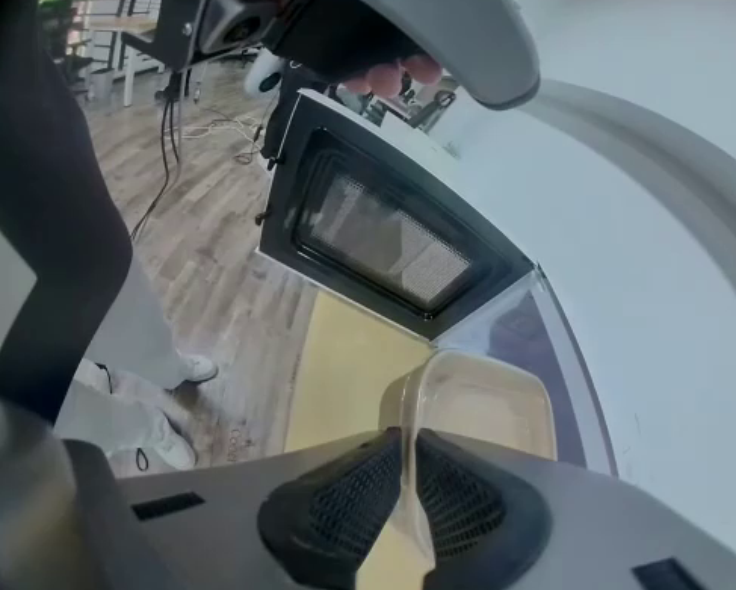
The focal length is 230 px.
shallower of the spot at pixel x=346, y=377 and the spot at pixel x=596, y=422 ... the spot at pixel x=596, y=422
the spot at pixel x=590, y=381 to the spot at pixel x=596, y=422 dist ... 4.2cm
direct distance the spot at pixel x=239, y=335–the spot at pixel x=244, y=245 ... 49.2cm
